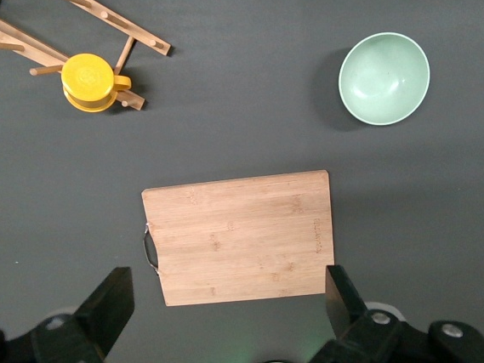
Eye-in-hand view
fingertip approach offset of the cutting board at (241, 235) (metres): 0.43
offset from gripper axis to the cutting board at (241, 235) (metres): 0.01 left / 0.11 down
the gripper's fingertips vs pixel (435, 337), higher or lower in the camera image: higher
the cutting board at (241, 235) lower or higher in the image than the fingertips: higher
